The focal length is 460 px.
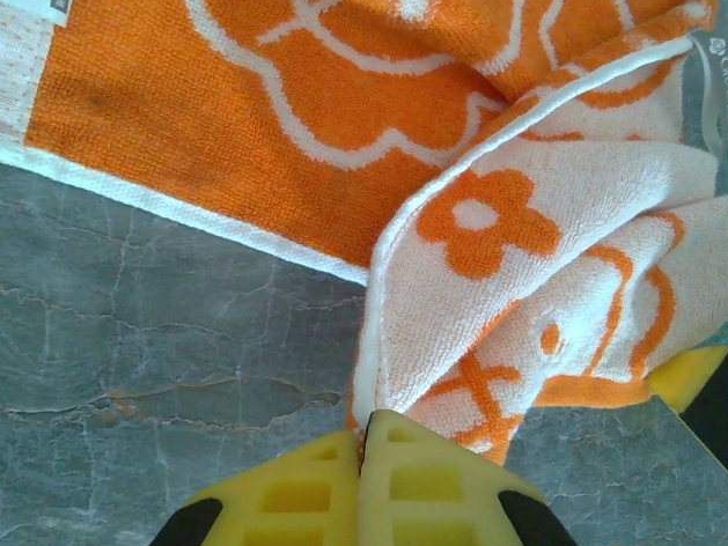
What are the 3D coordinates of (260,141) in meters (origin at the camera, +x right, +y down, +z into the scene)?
(-0.034, -0.043, 0.147)

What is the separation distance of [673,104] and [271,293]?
19.7 cm

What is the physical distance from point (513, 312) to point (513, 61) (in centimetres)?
9.7

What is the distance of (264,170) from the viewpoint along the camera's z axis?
148 mm

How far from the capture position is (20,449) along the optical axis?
4.81 inches

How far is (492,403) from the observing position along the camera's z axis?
0.141 metres

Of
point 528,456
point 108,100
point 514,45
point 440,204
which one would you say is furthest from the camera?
point 528,456

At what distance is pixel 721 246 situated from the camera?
7.62 inches

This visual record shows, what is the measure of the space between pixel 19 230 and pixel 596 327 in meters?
0.198

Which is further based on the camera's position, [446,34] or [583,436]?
[583,436]

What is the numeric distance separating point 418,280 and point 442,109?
0.073m

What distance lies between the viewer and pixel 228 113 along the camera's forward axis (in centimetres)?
14.4

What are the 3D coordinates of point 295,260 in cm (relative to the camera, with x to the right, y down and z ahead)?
(-2.3, -0.4, 15.5)

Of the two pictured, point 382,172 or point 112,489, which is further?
point 382,172

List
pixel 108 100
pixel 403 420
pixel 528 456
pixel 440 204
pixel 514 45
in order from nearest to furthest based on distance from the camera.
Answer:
1. pixel 403 420
2. pixel 108 100
3. pixel 440 204
4. pixel 514 45
5. pixel 528 456

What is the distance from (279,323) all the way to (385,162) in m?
0.068

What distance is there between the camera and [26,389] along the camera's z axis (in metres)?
0.123

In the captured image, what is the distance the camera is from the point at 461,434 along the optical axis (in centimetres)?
13.6

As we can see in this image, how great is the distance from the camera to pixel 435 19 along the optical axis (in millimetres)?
158

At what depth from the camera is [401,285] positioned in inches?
5.60

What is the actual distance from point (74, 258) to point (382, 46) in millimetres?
123

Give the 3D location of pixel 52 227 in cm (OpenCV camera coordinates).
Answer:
(-8.8, -1.3, 12.6)
